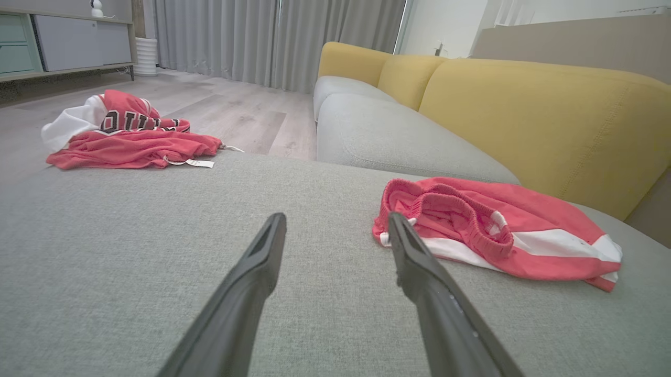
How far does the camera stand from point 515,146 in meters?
0.829

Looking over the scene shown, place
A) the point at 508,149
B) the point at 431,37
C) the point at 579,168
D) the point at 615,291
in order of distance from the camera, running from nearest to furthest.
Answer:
the point at 615,291 < the point at 579,168 < the point at 508,149 < the point at 431,37

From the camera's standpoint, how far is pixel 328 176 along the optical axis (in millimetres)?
394

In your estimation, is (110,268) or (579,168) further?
(579,168)

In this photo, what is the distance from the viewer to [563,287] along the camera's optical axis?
258 millimetres

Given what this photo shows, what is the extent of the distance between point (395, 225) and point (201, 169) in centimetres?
32.2

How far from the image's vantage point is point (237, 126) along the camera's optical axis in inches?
67.79

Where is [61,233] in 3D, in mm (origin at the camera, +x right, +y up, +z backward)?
(-236, -29, -207)

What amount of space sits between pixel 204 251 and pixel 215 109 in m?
2.092

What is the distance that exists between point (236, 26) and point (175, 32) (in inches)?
30.27

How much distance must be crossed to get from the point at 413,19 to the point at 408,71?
1432 mm

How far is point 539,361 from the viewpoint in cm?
18.9

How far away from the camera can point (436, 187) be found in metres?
0.288

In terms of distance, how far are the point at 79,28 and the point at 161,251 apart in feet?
8.215

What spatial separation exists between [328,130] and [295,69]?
2893 mm

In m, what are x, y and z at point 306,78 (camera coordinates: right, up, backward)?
(-0.398, 1.662, -3.469)

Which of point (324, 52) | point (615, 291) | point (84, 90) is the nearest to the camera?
point (615, 291)

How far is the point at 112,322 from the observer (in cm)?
15.7

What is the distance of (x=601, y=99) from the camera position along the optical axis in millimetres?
607

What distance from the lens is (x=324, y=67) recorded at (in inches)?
105.40

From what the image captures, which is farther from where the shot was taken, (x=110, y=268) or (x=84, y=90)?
(x=84, y=90)

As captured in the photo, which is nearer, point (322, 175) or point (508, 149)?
point (322, 175)

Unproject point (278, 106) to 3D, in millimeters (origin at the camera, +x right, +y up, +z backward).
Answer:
(-568, 917, -2497)
